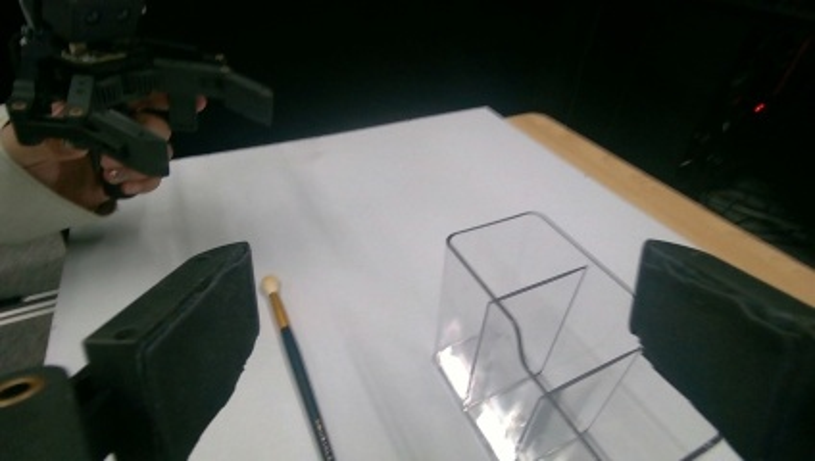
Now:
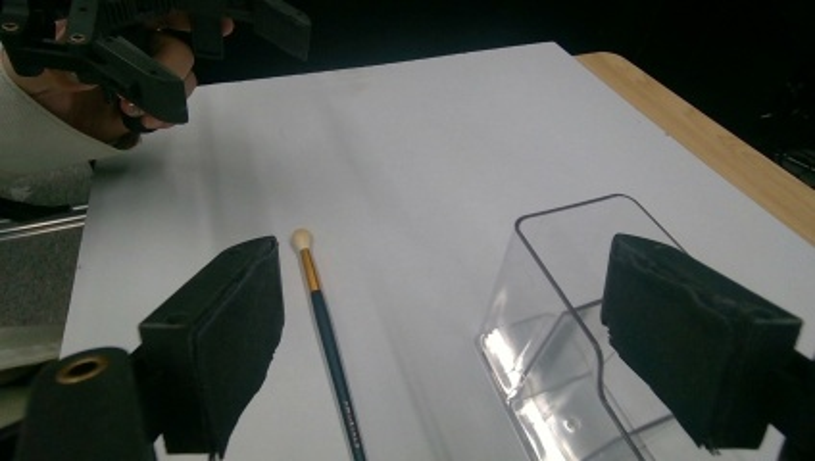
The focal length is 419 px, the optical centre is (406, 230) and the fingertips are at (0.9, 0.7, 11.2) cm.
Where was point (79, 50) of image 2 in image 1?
[77, 121]
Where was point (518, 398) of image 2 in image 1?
[473, 403]
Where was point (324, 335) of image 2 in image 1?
[294, 365]
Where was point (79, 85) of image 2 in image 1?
[72, 153]
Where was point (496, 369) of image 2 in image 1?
[454, 382]
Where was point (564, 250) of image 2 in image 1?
[493, 264]
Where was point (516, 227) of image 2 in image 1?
[447, 244]
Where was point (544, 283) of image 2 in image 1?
[474, 284]
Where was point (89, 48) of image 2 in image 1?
[85, 119]
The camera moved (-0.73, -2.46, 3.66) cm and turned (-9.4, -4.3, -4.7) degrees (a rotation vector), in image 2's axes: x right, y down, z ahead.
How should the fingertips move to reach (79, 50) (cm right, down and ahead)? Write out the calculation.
Match in image 1: (77, 121)
Lens distortion: small
With the camera's turn undone = (77, 121) rotated by (9.4, 4.3, 4.7) degrees = (120, 26)
Disparity in x = 120 - 79 = 41 px
Pixels from centre = 120 - 406 = -286 px
Depth = (focal length · move right - pixels from centre · move ahead) / disparity = (419 · (-0.73) - (-286) · 3.66) / 41 = (-305.87 - (-1046.76)) / 41 = 740.89 / 41 = 18.1 cm
Right of the camera ≈ -14.3 cm
Down from the camera ≈ -7.8 cm
From the fingertips = (right, down, depth) - fingertips = (-14.3, -7.8, 18.1) - (0.9, 0.7, 11.2) = (-15.2, -8.5, 6.9) cm
If I closed now, would that point be between the fingertips? no
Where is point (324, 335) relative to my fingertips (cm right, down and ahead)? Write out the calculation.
Match in image 1: (294, 365)
Lens distortion: small
With the camera's turn undone = (294, 365) rotated by (9.4, 4.3, 4.7) degrees = (323, 283)
Disparity in y = 283 - 335 = -52 px
Pixels from centre = 283 - 230 = 53 px
Depth = (focal length · move down - pixels from centre · move ahead) / disparity = (419 · (-2.46) - 53 · 3.66) / (-52) = (-1030.74 - 193.98) / (-52) = -1224.72 / (-52) = 23.6 cm
Right of the camera ≈ -4.7 cm
Down from the camera ≈ 6.0 cm
From the fingertips = (right, down, depth) - fingertips = (-4.7, 6.0, 23.6) - (0.9, 0.7, 11.2) = (-5.6, 5.3, 12.4) cm
If I closed now, would that point be between the fingertips? no
